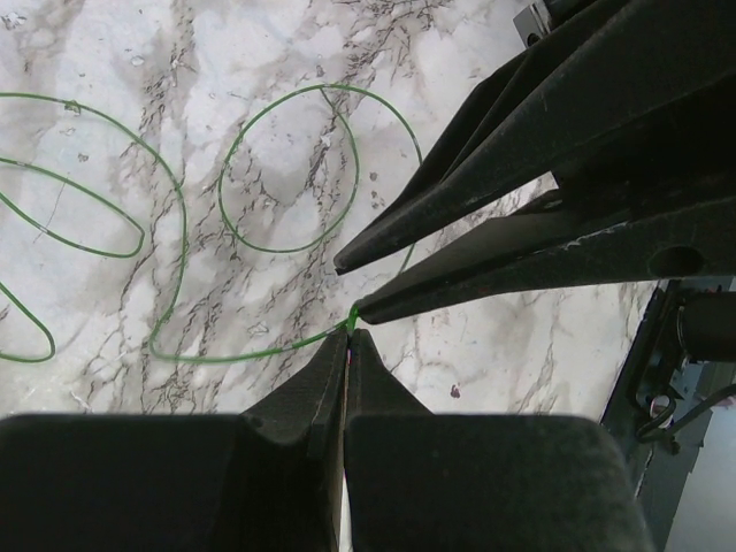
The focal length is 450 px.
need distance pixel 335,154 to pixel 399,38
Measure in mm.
My estimate is 101 millimetres.
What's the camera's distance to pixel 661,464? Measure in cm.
Looks like 40 centimetres.
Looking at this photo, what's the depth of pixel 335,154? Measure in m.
0.28 metres from the camera.
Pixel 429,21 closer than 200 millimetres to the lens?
No
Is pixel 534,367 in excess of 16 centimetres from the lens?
Yes
